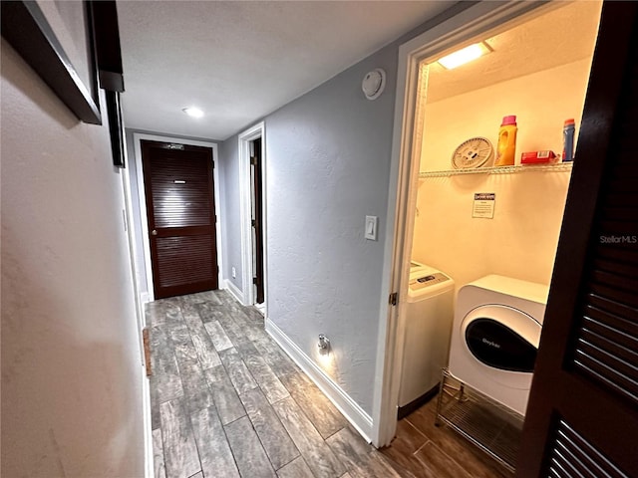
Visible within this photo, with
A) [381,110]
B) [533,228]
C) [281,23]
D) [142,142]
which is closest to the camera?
[281,23]

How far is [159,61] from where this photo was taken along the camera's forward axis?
1.44 metres

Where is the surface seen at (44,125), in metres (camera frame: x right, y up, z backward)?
(-0.39, 0.16, -0.37)

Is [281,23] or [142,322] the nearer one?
[281,23]

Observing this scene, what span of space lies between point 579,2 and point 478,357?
1647mm

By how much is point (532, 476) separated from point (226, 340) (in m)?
2.36

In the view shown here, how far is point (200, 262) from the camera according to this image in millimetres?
3689

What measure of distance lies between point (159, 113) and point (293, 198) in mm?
1482

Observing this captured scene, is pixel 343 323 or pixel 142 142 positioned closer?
pixel 343 323

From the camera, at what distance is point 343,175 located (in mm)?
1601

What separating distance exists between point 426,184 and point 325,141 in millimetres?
977

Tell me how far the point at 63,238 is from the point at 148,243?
330 cm

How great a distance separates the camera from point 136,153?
10.00ft

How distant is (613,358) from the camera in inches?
25.6

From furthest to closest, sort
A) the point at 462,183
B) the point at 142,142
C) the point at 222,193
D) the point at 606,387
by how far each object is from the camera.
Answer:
the point at 222,193 > the point at 142,142 > the point at 462,183 > the point at 606,387

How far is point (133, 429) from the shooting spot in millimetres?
994

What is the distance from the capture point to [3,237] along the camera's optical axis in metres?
0.24

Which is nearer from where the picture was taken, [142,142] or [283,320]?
[283,320]

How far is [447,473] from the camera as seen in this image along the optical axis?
4.63ft

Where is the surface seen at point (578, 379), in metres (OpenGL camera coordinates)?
(0.71, -0.39, -0.72)

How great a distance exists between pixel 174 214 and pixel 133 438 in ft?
9.42

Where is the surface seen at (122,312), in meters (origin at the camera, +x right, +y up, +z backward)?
(-0.75, -0.28, -1.00)

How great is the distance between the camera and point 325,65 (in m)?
1.47
